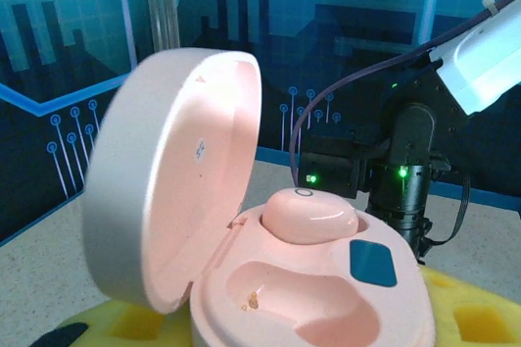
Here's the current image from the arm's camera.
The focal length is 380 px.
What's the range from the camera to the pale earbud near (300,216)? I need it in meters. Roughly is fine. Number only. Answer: 0.09
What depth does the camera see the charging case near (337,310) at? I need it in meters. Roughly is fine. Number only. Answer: 0.07
